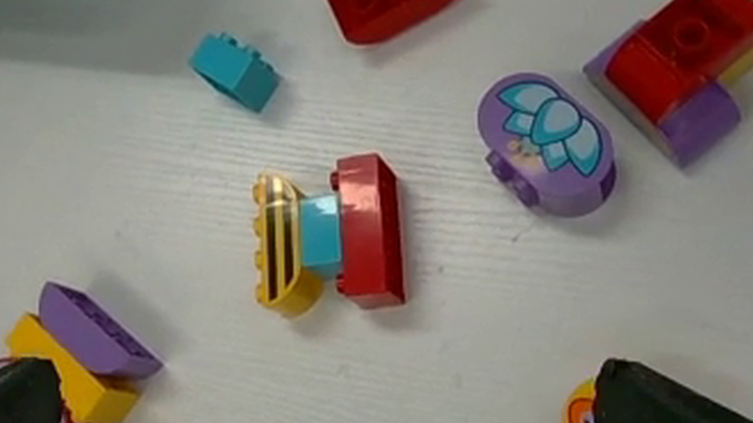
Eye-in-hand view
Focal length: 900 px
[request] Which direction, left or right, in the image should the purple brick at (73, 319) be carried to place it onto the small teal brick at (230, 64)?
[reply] Right
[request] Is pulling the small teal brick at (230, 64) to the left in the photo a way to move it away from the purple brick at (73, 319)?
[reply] No
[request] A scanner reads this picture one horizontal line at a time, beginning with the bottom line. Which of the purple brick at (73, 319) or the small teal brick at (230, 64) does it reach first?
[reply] The purple brick
